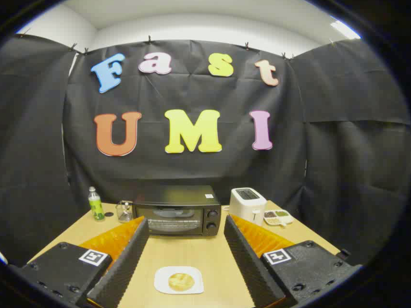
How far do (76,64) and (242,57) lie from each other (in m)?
1.40

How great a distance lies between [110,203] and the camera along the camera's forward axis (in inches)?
33.35

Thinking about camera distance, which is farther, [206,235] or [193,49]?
[193,49]

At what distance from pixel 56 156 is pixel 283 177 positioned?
1585 mm

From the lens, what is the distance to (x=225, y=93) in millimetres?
1036

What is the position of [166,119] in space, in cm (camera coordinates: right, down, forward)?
(-24.0, -25.2, 96.2)

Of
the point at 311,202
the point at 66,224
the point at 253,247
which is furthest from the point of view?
the point at 311,202

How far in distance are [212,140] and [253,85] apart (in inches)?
23.15

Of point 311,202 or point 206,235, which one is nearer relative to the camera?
point 206,235

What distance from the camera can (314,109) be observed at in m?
0.97

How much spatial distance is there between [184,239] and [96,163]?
2.465 feet

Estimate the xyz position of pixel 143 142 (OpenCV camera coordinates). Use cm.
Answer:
(-37.8, -8.5, 91.2)

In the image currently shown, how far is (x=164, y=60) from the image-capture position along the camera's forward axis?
3.082 ft

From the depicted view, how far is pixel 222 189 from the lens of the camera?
97.3cm

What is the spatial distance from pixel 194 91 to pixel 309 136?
95.4 cm

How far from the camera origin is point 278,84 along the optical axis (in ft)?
3.52

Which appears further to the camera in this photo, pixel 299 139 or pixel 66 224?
pixel 299 139

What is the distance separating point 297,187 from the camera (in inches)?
42.65

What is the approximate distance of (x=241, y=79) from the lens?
3.436 feet

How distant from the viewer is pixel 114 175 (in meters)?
0.85

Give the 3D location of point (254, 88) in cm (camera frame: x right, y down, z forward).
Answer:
(38.3, -56.5, 104.9)

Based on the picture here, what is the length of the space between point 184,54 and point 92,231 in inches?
55.68

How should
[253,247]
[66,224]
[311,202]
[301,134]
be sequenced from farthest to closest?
[301,134] → [311,202] → [66,224] → [253,247]
